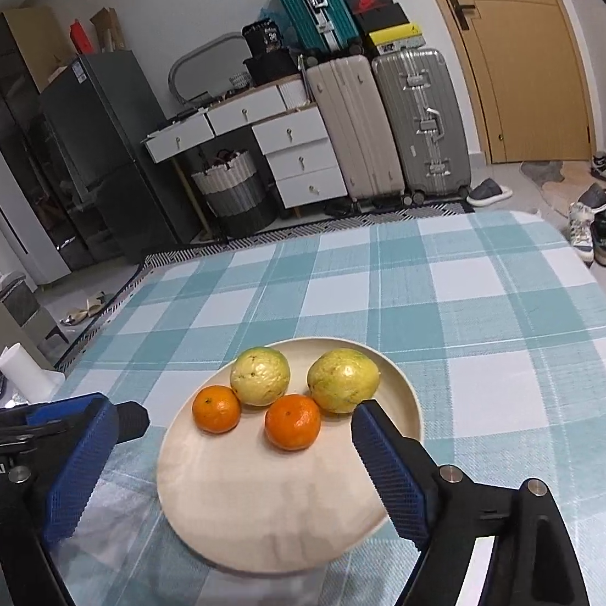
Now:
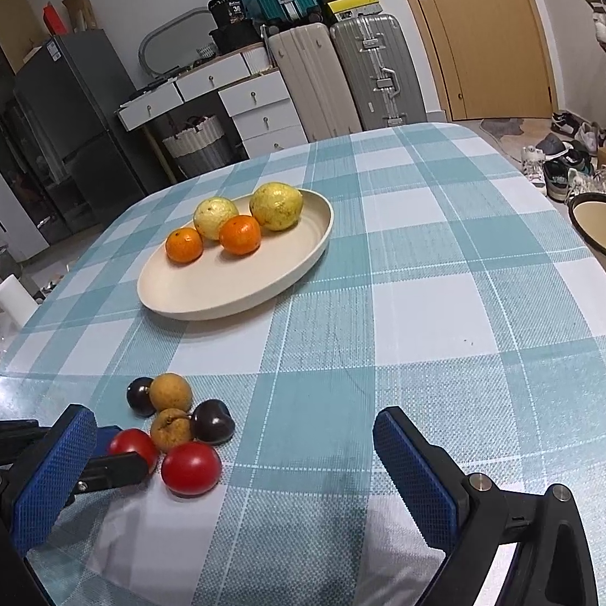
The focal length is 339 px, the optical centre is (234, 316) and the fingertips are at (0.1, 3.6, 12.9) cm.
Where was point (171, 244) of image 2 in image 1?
[199, 413]
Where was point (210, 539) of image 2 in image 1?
out of view
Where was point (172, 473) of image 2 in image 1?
out of view
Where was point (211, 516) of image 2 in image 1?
out of view
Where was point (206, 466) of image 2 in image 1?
out of view
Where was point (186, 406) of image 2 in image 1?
out of view
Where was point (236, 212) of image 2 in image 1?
[288, 378]
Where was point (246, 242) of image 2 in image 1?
[301, 442]
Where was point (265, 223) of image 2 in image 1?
[327, 408]
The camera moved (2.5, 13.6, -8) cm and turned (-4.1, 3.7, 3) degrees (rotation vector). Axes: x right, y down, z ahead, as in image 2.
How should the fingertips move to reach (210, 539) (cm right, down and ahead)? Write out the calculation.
Same point in image 1: out of view, so can't triangulate
Estimated depth ≈ 14.3 cm
Right of the camera ≈ -1.2 cm
Down from the camera ≈ 11.2 cm
From the fingertips = (right, down, depth) - fingertips = (-1.2, 11.2, 14.3) - (0.1, 3.6, 12.9) = (-1.3, 7.6, 1.4) cm
Between the fingers? no
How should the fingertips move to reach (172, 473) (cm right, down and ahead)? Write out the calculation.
Same point in image 1: out of view, so can't triangulate
Estimated depth ≈ 15.4 cm
Right of the camera ≈ -3.1 cm
Down from the camera ≈ 7.8 cm
From the fingertips = (right, down, depth) - fingertips = (-3.1, 7.8, 15.4) - (0.1, 3.6, 12.9) = (-3.2, 4.2, 2.5) cm
Between the fingers? no
